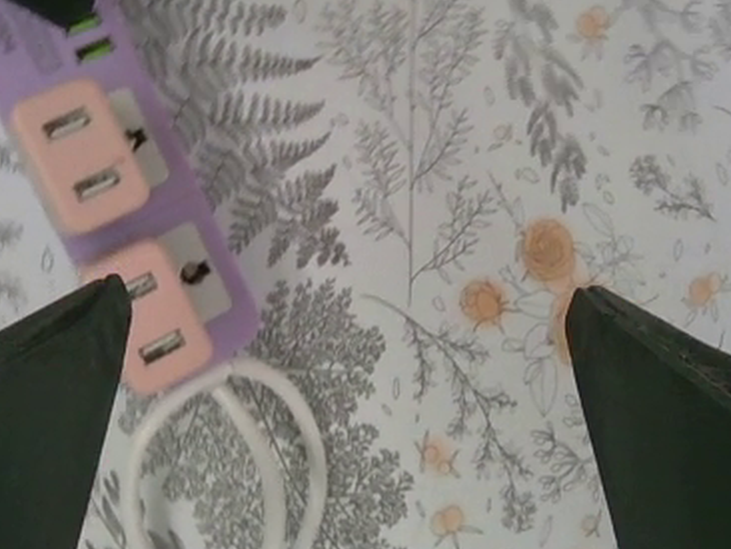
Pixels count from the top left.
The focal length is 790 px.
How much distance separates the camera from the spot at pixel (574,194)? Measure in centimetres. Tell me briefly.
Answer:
Approximately 35.5cm.
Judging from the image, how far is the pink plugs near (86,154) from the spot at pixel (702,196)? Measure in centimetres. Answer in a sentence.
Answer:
It's about 29.3cm.
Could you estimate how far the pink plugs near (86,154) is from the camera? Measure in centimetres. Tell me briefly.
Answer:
21.0cm or so.
